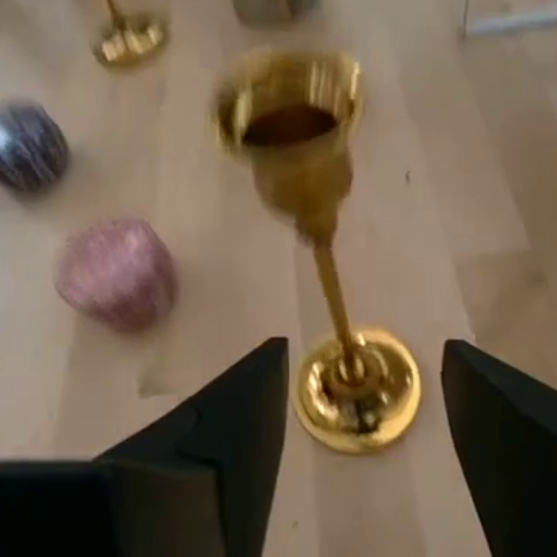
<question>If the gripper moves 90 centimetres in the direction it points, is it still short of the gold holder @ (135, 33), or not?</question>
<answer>No</answer>
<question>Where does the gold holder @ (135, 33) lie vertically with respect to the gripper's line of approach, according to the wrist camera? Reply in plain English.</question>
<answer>Measured in the wrist cam image, the gold holder @ (135, 33)'s vertical distance from the end effector's aim line is 10.2 centimetres up.</answer>
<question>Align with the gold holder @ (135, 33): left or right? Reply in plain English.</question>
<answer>In the photo, the gold holder @ (135, 33) is found to the left of the gripper.</answer>
